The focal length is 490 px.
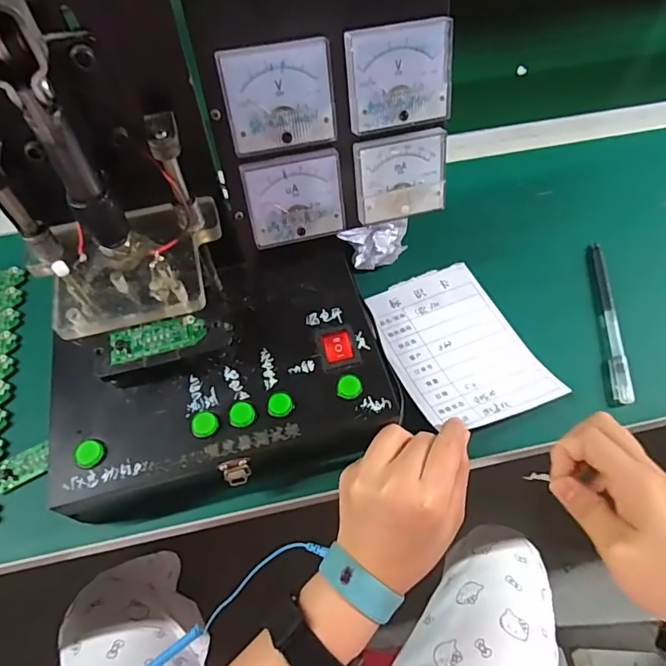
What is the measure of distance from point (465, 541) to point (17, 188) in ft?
1.954

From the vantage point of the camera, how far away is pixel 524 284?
43.1 cm

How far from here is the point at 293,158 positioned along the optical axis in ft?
1.052

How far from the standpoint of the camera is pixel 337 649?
287 millimetres

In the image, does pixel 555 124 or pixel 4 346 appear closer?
pixel 4 346

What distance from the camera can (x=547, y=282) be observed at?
0.429 metres

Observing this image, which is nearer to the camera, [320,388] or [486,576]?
[320,388]

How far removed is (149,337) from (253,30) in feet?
0.643

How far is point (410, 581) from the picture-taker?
305 mm

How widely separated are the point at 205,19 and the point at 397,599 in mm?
360

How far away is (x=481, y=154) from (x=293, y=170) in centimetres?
27.1

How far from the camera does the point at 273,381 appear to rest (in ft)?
1.066

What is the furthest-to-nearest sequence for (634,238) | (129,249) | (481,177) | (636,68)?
(636,68)
(481,177)
(634,238)
(129,249)

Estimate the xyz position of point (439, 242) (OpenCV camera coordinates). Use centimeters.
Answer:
(9.8, -8.3, 45.1)

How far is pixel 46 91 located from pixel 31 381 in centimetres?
25.1

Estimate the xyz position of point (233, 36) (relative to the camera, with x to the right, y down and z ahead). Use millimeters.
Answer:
(-57, -170, 281)

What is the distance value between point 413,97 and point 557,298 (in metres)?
0.214

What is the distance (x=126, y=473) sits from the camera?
29.5 cm

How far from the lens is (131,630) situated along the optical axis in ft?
1.690

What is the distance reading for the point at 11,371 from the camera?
38.5 cm

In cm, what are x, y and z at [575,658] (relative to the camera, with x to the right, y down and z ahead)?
(38.0, 50.9, 76.6)

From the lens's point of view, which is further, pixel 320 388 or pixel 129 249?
pixel 320 388

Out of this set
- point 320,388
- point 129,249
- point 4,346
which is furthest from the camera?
point 4,346
